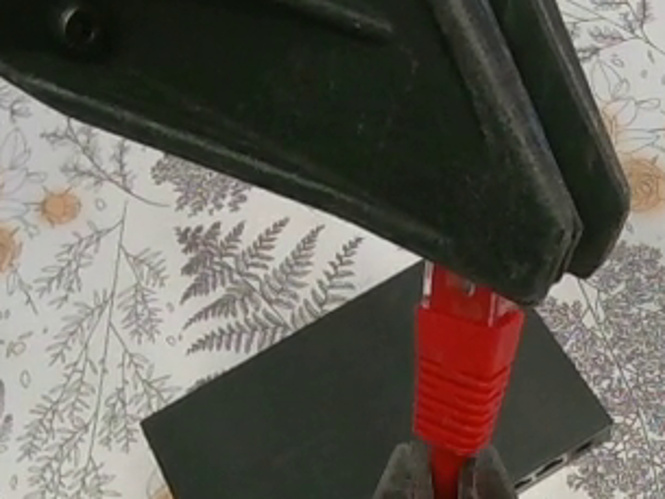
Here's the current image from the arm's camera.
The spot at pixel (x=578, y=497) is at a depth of 32 cm.
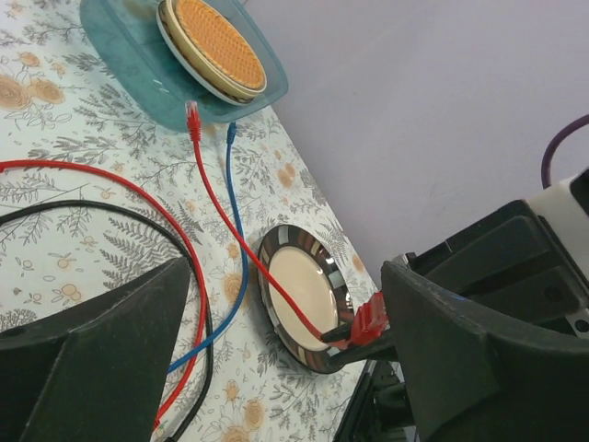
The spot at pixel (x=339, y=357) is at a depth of 19 cm.
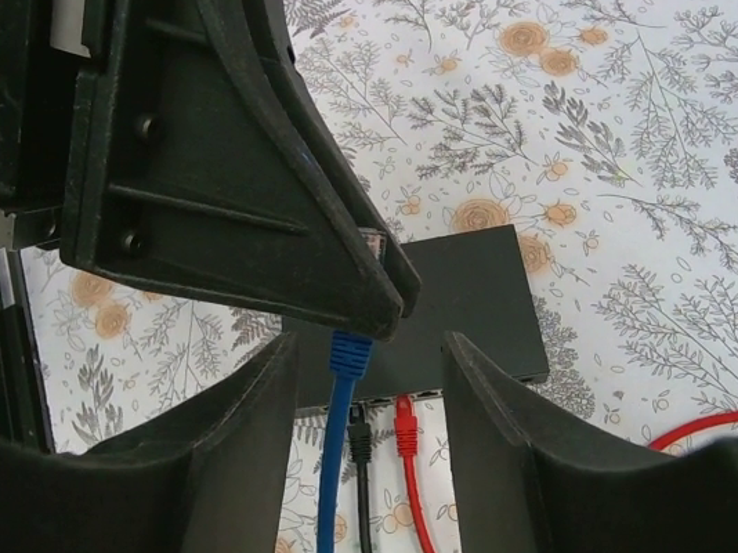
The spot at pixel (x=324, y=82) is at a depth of 48 cm.
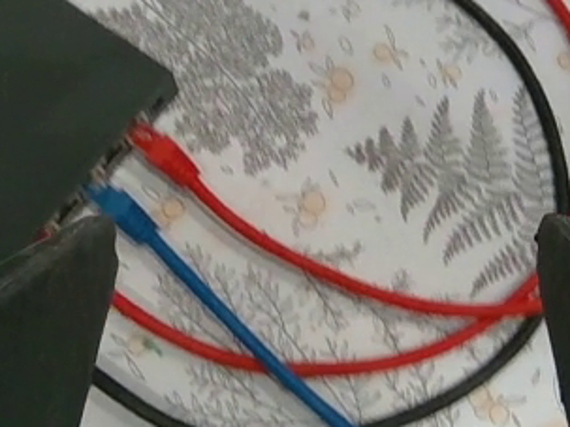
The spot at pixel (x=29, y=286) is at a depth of 11 cm.
